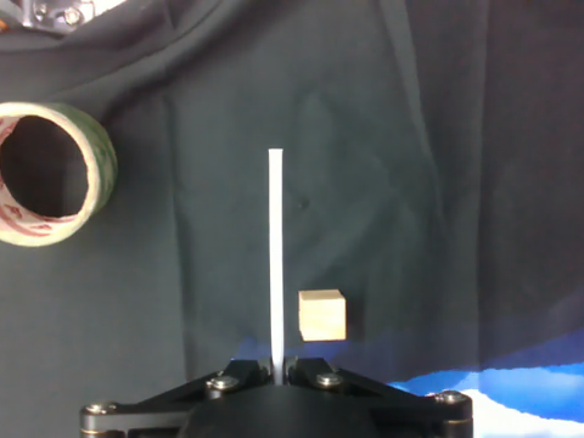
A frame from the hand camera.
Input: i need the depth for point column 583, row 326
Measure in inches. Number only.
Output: 17.2
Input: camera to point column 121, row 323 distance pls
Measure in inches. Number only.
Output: 15.9
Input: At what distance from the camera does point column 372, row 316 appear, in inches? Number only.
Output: 16.6
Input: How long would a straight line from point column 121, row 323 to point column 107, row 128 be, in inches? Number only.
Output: 5.6
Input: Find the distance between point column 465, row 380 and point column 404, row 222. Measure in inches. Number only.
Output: 5.2
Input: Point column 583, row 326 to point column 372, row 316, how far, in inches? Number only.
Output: 6.6
